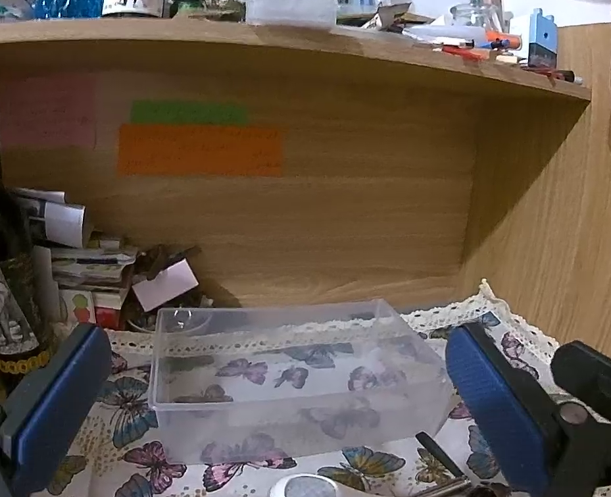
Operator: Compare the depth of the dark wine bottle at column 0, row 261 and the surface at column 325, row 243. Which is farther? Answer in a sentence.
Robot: In terms of distance to the camera, between the dark wine bottle at column 0, row 261 and the surface at column 325, row 243 the larger belongs to the surface at column 325, row 243.
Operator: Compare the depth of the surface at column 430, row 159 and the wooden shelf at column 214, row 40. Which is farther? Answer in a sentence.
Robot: In terms of distance to the camera, between the surface at column 430, row 159 and the wooden shelf at column 214, row 40 the larger belongs to the surface at column 430, row 159.
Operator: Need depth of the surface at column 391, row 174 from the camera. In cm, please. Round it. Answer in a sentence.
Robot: From the lens, the surface at column 391, row 174 is about 56 cm away.
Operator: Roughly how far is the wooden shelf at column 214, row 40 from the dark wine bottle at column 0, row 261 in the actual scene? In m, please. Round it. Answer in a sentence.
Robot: In the real scene, the wooden shelf at column 214, row 40 and the dark wine bottle at column 0, row 261 are separated by 0.25 m, point to point.
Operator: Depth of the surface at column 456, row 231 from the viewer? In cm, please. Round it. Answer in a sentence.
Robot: Measured from the camera, the surface at column 456, row 231 is 63 cm away.
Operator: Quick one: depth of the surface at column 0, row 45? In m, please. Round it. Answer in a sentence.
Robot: In this image, the depth of the surface at column 0, row 45 is roughly 0.20 m.
